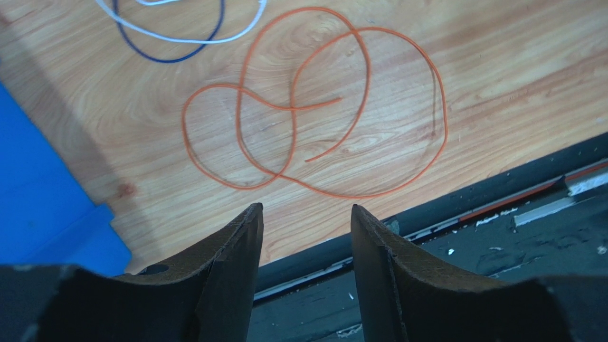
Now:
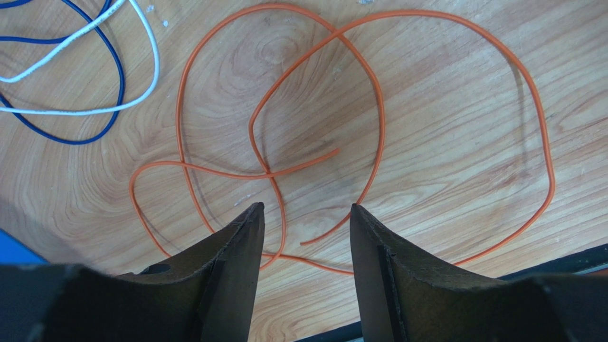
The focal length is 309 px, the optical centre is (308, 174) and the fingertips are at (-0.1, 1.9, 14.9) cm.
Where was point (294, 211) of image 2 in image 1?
[301, 140]
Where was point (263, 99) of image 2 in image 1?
[305, 60]
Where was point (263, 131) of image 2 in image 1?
[297, 79]
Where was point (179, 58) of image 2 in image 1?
[262, 22]
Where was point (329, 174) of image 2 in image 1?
[330, 116]
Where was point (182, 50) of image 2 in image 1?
[266, 18]
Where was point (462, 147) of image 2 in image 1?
[405, 111]
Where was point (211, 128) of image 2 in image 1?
[265, 71]
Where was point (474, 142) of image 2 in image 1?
[411, 109]
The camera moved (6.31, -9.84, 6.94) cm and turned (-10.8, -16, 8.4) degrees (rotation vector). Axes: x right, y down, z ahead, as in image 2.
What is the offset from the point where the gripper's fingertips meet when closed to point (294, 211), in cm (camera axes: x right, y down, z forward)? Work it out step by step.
Same point in image 1: (301, 140)
Lens distortion: small
Without the rotation = (301, 140) rotated by (10.8, 16, -8.4) degrees = (381, 72)
Shift in y = 72 - 211 = -139 px
Pixels from centre = 72 - 174 = -102 px
Depth = (focal length * move down - pixels from centre * move ahead) / shift = (309 * (-9.84) - (-102) * 6.94) / (-139) = (-3040.56 - (-707.88)) / (-139) = -2332.68 / (-139) = 16.8 cm
Right of the camera = (x - centre x) * depth / focal length = (294 - 308) * 16.8 / 309 = -0.8 cm
Down from the camera = (y - centre y) * depth / focal length = (211 - 174) * 16.8 / 309 = 2.0 cm
From the fingertips = (right, down, depth) - fingertips = (-0.8, 2.0, 16.8) - (-0.1, 1.9, 14.9) = (-0.7, 0.1, 1.9) cm
Between the fingers? maybe
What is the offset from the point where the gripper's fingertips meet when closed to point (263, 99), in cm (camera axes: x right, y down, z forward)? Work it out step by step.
Same point in image 1: (305, 60)
Lens distortion: small
Without the rotation = (305, 60) rotated by (10.8, 16, -8.4) degrees = (373, -22)
Shift in y = -22 - 99 = -121 px
Pixels from centre = -22 - 174 = -196 px
Depth = (focal length * move down - pixels from centre * move ahead) / shift = (309 * (-9.84) - (-196) * 6.94) / (-121) = (-3040.56 - (-1360.24)) / (-121) = -1680.32 / (-121) = 13.9 cm
Right of the camera = (x - centre x) * depth / focal length = (263 - 308) * 13.9 / 309 = -2.0 cm
Down from the camera = (y - centre y) * depth / focal length = (99 - 174) * 13.9 / 309 = -3.4 cm
From the fingertips = (right, down, depth) - fingertips = (-2.0, -3.4, 13.9) - (-0.1, 1.9, 14.9) = (-1.9, -5.3, -1.0) cm
Between the fingers? no
